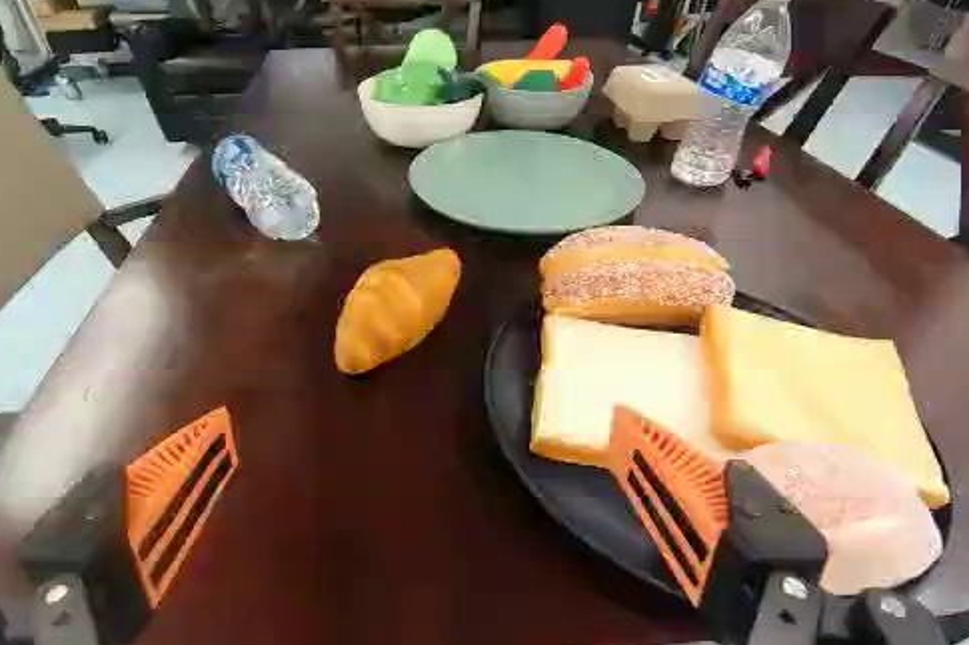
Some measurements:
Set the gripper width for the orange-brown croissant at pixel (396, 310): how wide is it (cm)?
6.6 cm
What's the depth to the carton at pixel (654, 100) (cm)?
60.4 cm
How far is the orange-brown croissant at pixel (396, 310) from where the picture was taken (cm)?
32.1 cm
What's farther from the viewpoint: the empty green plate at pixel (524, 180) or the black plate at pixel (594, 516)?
The empty green plate
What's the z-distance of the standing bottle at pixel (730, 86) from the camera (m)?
0.470 m
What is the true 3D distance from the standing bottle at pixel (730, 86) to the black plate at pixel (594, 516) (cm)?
46.2 cm
